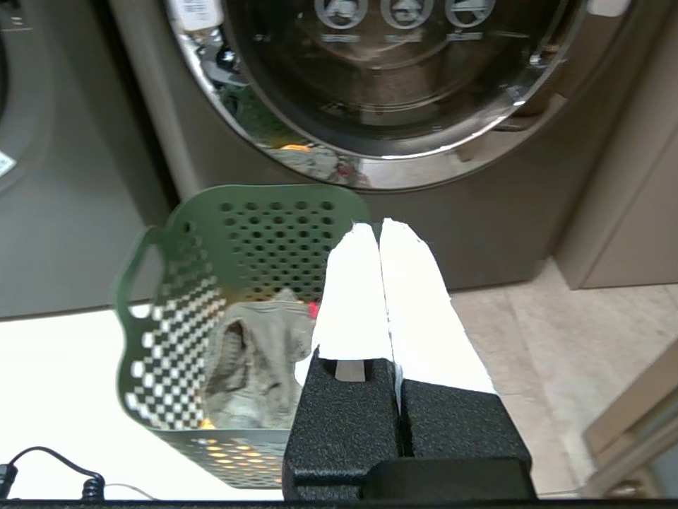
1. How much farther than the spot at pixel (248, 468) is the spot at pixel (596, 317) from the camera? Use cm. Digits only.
30.2
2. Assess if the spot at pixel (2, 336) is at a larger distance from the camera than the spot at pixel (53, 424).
Yes
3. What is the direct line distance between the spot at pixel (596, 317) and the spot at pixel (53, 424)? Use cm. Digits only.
98.1
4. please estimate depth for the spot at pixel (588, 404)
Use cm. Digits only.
75.6
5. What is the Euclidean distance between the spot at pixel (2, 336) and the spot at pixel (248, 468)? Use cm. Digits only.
59.5
